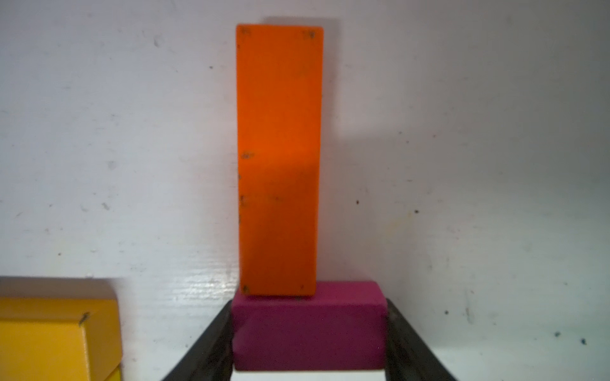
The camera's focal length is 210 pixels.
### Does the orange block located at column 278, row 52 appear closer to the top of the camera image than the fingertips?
Yes.

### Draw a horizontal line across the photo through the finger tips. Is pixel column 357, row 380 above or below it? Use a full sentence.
In the photo, pixel column 357, row 380 is below the finger tips.

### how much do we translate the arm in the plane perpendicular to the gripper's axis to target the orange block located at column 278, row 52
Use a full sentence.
In the wrist camera view, aligning the jaws with the orange block located at column 278, row 52 takes a move of 0.9 centimetres to the left and 9.4 centimetres up.

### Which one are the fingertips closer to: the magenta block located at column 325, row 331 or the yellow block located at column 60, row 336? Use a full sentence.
Between the magenta block located at column 325, row 331 and the yellow block located at column 60, row 336, the end effector is closest to the magenta block.

